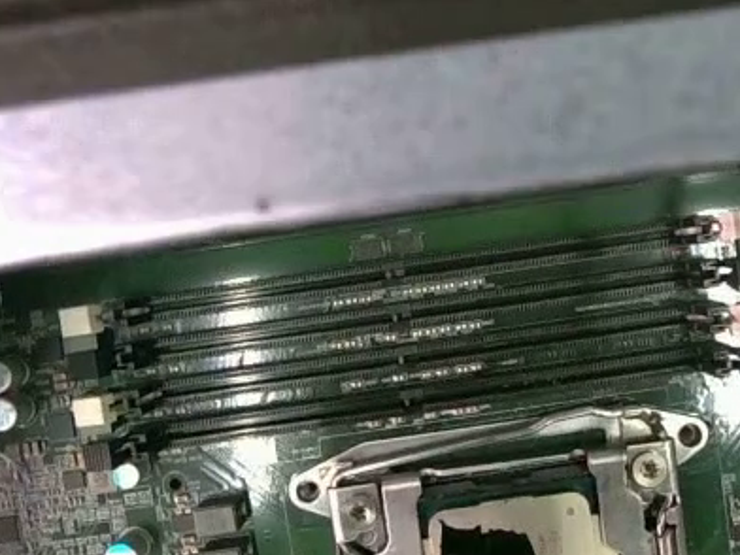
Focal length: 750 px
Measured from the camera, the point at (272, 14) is 3.2 cm away.
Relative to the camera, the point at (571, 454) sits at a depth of 17.6 cm.
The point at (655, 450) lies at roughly 17.5 cm from the camera.
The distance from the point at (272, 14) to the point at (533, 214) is 15.3 cm.
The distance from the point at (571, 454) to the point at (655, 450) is 2.1 cm.
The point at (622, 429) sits 17.6 cm from the camera.
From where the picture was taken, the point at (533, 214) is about 17.9 cm away.
